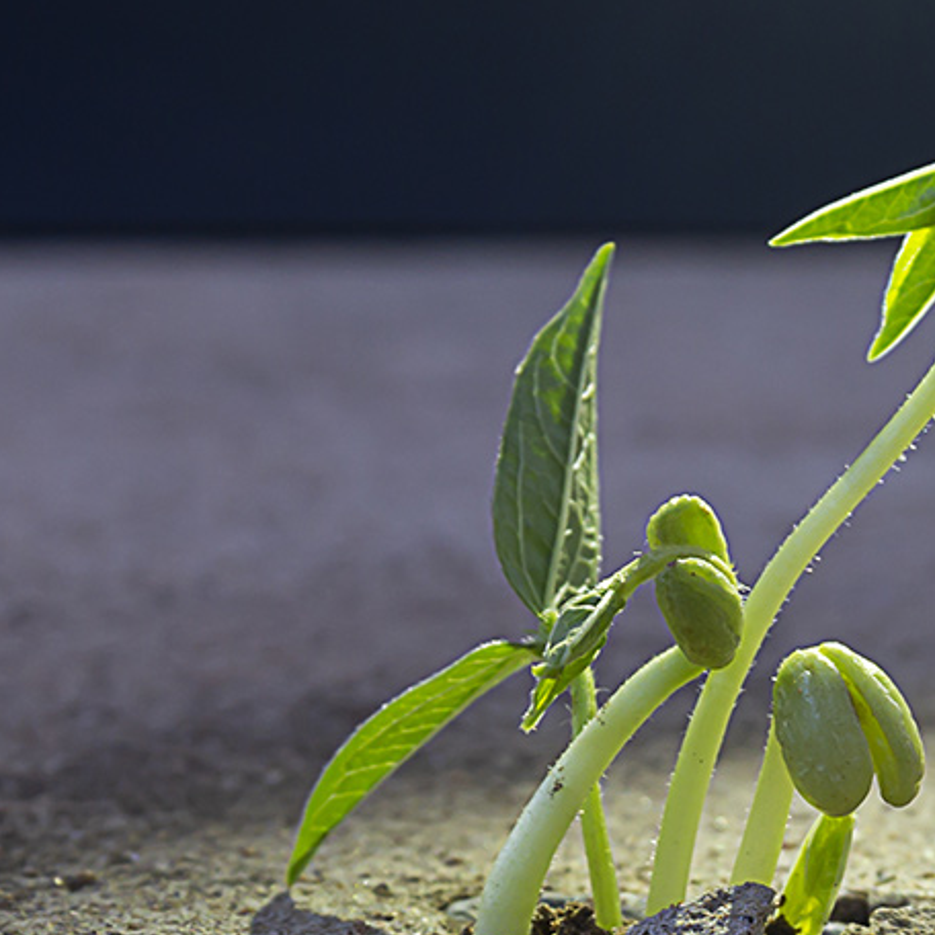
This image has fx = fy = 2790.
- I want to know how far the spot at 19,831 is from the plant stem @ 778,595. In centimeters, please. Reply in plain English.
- Going straight from the spot at 19,831 to the plant stem @ 778,595 covers 8.6 cm.
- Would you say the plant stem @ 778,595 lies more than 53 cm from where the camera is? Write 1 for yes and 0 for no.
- 0
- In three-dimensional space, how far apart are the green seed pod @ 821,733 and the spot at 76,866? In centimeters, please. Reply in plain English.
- Going straight from the green seed pod @ 821,733 to the spot at 76,866 covers 7.8 cm.
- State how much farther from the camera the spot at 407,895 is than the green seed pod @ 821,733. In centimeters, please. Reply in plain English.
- The depth of the spot at 407,895 exceeds that of the green seed pod @ 821,733 by 3.7 cm.
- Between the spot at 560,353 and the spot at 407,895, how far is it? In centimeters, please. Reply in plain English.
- The Euclidean distance from the spot at 407,895 to the spot at 560,353 measures 5.3 cm.
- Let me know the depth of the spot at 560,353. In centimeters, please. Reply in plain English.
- The camera is separated from the spot at 560,353 by 22.5 cm.
